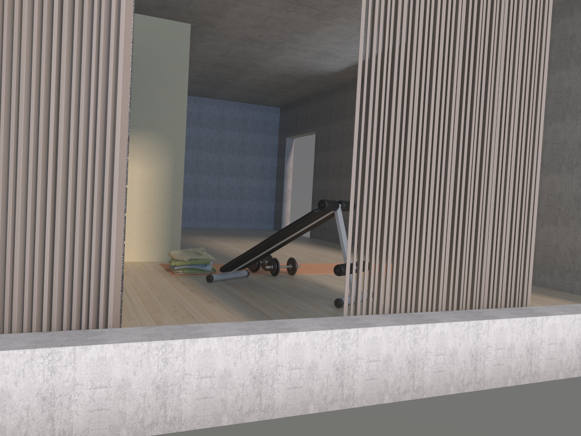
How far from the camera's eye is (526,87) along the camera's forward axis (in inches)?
98.3

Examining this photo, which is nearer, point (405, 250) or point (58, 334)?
point (58, 334)

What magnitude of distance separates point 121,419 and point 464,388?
141 cm

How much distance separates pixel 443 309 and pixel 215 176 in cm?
892

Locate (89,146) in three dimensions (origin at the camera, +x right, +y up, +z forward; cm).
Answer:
(-68, 24, 170)

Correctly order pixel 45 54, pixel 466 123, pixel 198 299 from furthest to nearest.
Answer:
pixel 198 299, pixel 466 123, pixel 45 54

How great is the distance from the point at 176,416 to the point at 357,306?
34.7 inches

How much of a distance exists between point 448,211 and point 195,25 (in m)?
4.80

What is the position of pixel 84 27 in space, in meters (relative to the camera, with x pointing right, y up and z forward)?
(-0.69, 0.63, 1.68)

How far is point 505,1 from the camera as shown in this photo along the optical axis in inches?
94.9

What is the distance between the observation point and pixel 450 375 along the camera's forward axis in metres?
2.13

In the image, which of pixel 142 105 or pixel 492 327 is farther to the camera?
pixel 142 105

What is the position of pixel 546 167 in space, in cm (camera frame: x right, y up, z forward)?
(253, 50, 498)

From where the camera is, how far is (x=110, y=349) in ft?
5.14

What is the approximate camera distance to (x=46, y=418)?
4.94 ft

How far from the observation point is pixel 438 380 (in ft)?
6.92

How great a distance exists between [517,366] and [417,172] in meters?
0.99

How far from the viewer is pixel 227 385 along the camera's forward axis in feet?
5.68

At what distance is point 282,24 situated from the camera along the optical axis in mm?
5896

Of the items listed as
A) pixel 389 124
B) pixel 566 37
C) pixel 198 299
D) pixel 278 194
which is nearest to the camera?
pixel 389 124

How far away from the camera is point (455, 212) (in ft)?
7.74

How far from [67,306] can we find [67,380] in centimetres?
28

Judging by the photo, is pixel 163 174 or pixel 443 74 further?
pixel 163 174
